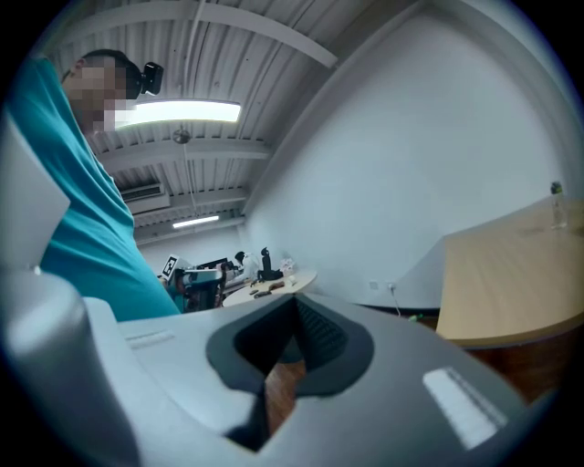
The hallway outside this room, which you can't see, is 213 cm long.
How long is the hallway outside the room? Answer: The hallway is 213 cm long.
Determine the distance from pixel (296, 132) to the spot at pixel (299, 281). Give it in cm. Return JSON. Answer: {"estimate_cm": 176}
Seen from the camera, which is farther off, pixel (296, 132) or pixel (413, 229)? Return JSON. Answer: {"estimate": "pixel (296, 132)"}
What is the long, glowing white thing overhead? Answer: It's a ceiling light.
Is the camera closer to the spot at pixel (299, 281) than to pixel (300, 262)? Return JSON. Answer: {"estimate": true}
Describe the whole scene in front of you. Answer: I'm in a room with white walls and a ridged ceiling crossed by beams and hung with bright lights. Someone wearing a headset stands close by on the left, and there is a wooden tabletop on the right. Further back is another table with various items on and around it.
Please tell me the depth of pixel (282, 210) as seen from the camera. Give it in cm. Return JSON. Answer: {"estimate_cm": 223}
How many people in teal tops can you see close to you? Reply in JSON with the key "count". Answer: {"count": 1}
